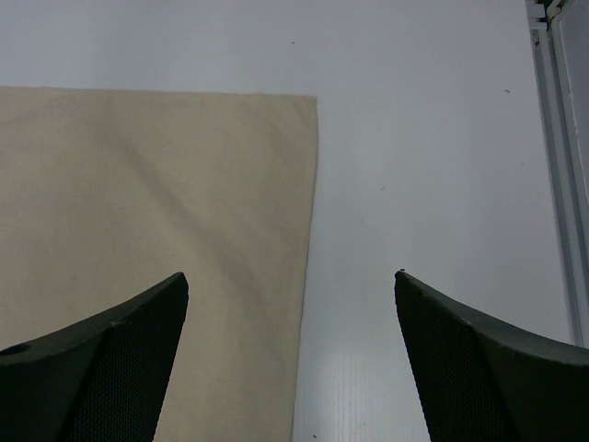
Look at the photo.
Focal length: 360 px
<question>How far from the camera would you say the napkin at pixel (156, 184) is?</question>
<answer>0.40 m.</answer>
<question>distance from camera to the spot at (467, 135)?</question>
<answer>0.40 m.</answer>
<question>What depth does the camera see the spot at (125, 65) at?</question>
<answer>0.44 m.</answer>
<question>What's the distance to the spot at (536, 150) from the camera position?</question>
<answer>0.39 m.</answer>
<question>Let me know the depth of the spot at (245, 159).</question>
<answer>0.40 m.</answer>
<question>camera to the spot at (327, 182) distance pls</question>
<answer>0.39 m.</answer>
